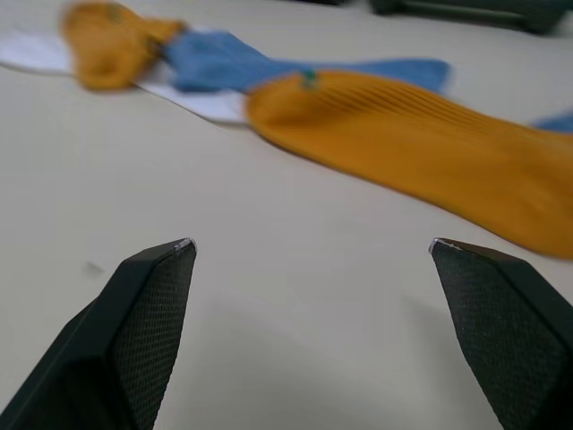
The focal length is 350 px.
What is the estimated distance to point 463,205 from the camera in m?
0.172

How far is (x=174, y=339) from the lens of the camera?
0.084 m

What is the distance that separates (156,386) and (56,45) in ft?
1.164

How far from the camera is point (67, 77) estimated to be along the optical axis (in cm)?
27.9

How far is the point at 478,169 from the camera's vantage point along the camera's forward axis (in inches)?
7.12

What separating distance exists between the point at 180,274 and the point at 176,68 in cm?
22.2

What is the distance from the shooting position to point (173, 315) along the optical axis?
8.3 cm

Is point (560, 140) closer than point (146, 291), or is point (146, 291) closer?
point (146, 291)

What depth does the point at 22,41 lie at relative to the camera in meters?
0.310

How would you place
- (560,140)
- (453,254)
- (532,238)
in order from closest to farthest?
(453,254) → (532,238) → (560,140)

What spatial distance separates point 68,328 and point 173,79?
0.779 ft

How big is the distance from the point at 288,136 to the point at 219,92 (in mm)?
76

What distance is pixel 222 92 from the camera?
0.251m

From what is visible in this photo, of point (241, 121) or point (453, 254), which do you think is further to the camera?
point (241, 121)

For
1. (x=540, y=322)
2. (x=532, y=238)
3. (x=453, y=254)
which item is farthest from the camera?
(x=532, y=238)

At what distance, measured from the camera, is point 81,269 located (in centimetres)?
13.9

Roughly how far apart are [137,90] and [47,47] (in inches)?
4.94

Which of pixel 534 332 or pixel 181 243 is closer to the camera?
pixel 534 332

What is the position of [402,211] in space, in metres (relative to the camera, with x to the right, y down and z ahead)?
(0.058, -0.002, 0.172)

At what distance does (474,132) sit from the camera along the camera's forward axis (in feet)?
0.641

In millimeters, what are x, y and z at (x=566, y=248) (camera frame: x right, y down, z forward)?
(125, 14, 153)

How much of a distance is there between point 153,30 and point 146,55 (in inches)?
1.24

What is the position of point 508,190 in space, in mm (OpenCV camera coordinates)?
(111, -13, 172)
